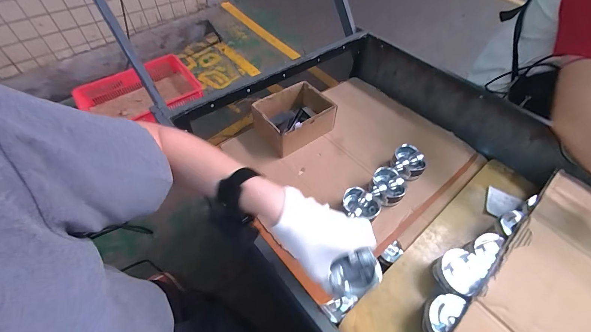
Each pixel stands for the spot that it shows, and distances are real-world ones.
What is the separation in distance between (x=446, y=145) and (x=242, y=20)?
6.272 feet

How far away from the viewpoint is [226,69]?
1.86 metres

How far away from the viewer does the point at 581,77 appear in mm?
523

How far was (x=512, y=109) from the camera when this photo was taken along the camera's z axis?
0.67 m

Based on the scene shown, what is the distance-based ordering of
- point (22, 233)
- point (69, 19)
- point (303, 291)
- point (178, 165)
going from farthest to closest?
point (69, 19)
point (303, 291)
point (178, 165)
point (22, 233)

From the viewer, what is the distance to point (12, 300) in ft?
0.49

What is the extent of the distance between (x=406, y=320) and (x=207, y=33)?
7.470ft

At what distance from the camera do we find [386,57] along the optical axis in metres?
0.89

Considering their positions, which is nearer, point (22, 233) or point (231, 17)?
point (22, 233)

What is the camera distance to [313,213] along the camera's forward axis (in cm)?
34.1

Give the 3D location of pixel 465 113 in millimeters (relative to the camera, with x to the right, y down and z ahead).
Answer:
(502, -156, 787)

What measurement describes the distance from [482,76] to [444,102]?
12.3 cm

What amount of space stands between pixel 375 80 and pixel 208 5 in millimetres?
1878

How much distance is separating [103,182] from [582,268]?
0.78m

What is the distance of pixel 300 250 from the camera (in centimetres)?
31.8

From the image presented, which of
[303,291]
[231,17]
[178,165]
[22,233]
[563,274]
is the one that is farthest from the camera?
[231,17]

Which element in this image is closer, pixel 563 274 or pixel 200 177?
pixel 200 177

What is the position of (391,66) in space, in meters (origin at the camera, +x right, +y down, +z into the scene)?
(0.325, -0.337, 0.903)

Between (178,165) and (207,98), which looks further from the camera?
(207,98)

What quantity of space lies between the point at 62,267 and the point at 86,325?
4.8 centimetres

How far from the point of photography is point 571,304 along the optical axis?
1.553 feet

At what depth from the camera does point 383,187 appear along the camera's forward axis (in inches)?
25.03

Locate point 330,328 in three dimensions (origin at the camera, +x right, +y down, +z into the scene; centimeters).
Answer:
(4.9, 22.6, 36.9)
